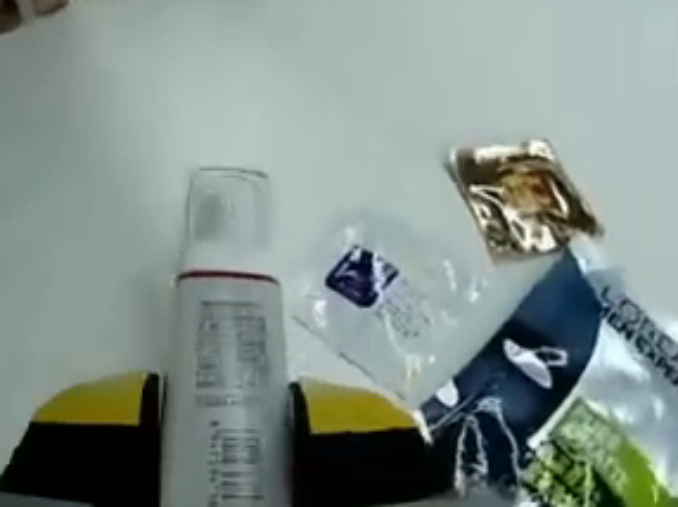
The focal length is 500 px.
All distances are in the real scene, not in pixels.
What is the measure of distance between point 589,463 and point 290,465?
12.4 centimetres

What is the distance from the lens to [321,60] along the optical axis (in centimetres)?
28.7

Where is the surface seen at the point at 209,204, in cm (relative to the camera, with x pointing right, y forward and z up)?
(-3.6, 13.5, 1.3)

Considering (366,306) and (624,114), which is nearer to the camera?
(366,306)

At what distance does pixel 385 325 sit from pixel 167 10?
284 millimetres

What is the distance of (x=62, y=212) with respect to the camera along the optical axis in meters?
0.211

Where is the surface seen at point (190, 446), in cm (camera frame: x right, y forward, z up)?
(-2.8, 9.5, -4.1)

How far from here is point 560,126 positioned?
261 mm

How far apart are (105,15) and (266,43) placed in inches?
5.56

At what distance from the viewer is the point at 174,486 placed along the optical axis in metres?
0.089

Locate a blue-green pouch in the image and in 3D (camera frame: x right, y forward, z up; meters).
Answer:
[579,411], at (0.094, 0.170, -0.063)

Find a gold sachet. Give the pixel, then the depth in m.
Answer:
(522,193), 0.232 m

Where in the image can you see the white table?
(664,65)

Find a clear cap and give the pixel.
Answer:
(228, 214)

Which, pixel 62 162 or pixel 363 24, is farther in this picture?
pixel 363 24

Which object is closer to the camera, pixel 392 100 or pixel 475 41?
pixel 392 100

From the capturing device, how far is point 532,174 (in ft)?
0.785

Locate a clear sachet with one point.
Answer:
(382, 294)

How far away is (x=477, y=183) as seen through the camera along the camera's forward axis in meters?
0.234

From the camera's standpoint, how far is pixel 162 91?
26.4 centimetres

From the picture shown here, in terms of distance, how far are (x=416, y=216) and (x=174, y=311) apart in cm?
13.0

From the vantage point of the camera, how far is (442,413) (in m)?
0.171
